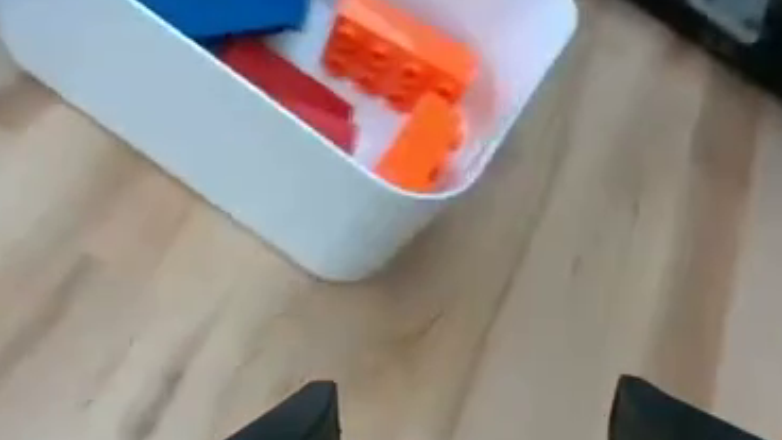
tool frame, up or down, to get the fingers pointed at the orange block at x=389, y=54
up
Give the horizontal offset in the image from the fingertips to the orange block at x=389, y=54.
left 1.9 cm
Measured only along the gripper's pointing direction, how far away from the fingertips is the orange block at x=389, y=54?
21.6 cm
